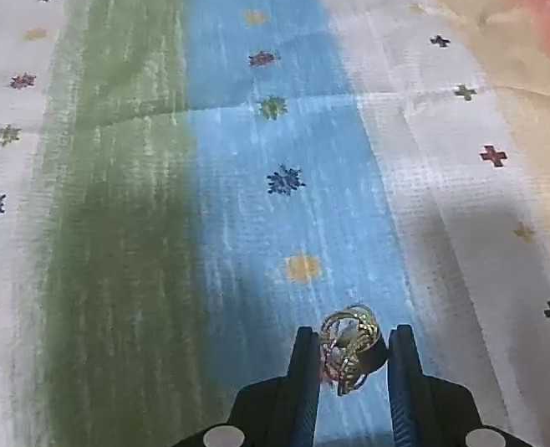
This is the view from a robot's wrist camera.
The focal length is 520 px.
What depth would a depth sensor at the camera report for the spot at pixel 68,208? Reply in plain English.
The camera is 29.4 centimetres from the spot at pixel 68,208.

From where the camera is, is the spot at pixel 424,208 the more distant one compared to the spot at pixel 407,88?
no

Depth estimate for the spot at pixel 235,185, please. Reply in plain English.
Estimated at 31.2 centimetres.

